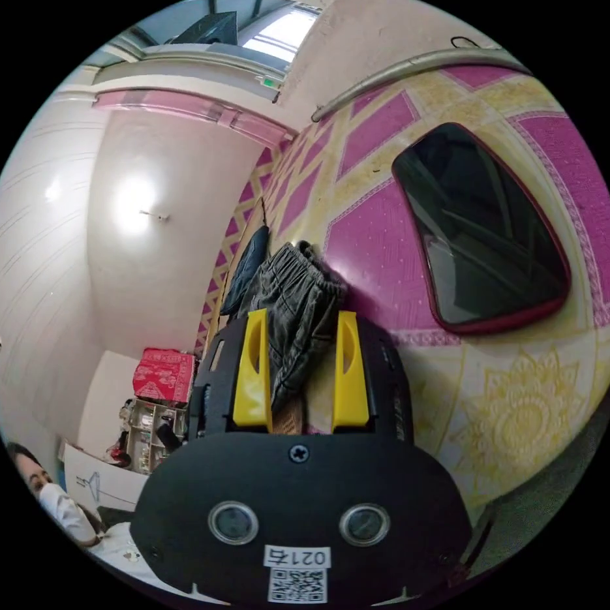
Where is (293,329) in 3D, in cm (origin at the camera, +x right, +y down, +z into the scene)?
(-1.5, 3.0, 23.2)

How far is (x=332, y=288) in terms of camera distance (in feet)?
0.631

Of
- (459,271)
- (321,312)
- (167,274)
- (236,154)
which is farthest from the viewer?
(167,274)

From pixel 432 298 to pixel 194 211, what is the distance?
2456 millimetres

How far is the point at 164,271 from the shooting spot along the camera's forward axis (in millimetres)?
2200

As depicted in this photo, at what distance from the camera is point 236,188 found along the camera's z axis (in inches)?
68.97

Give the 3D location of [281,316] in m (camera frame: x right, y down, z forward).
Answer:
(-0.032, 0.016, 0.251)

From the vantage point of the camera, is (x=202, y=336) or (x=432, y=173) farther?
(x=202, y=336)

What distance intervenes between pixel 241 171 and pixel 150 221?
1307mm

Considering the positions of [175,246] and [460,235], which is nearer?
[460,235]

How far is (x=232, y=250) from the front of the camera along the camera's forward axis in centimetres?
221.9

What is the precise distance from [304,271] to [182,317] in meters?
3.250

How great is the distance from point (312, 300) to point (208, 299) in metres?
2.852

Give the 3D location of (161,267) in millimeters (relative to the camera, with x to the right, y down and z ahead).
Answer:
(-2021, -543, 2151)

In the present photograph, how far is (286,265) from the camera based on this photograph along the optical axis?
0.311 m

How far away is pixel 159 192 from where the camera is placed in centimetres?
154.0

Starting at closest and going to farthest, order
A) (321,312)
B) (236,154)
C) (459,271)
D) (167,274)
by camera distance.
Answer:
(459,271), (321,312), (236,154), (167,274)

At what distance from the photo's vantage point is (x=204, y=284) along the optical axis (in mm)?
2472

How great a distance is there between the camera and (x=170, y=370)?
2.852 meters

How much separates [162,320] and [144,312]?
36.8cm

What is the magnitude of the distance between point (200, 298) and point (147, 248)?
108.3cm

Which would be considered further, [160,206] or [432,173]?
[160,206]

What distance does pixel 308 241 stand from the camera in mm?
343
